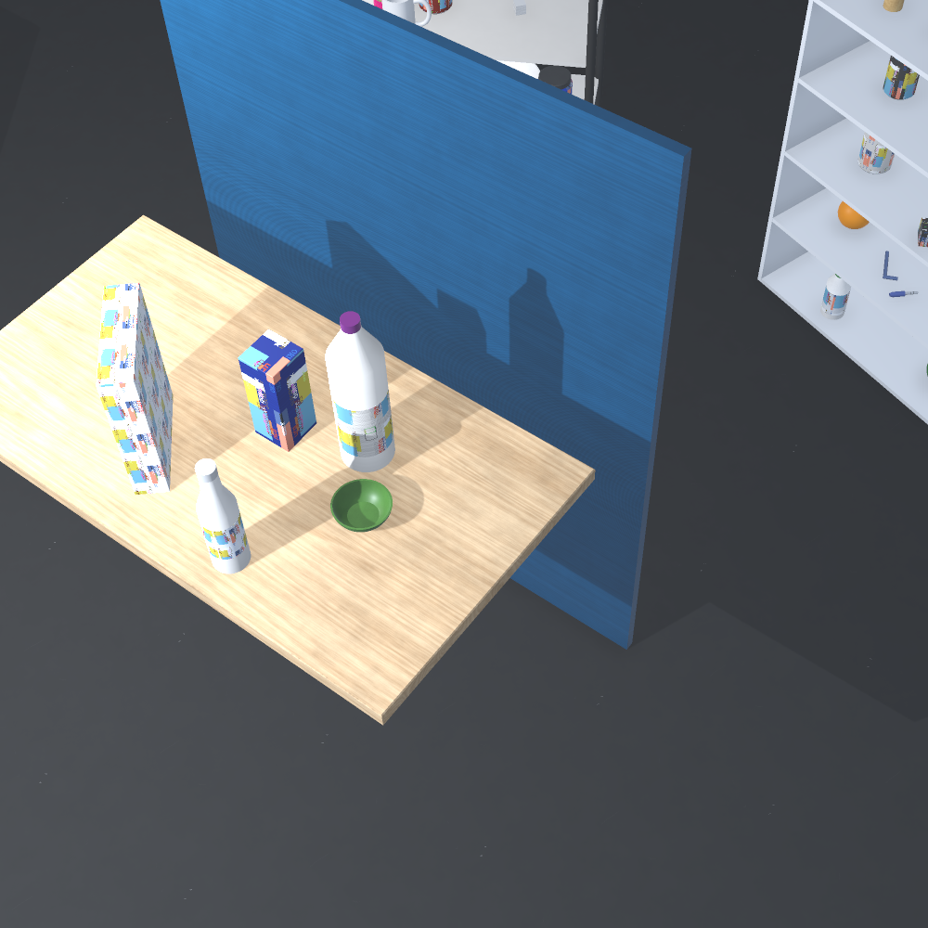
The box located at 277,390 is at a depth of 2.2 m.
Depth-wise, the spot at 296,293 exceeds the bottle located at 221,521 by 0.8 m.
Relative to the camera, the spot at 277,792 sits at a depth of 2.8 m.
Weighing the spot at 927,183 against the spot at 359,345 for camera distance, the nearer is the spot at 359,345.
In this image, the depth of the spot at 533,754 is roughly 2.9 m.
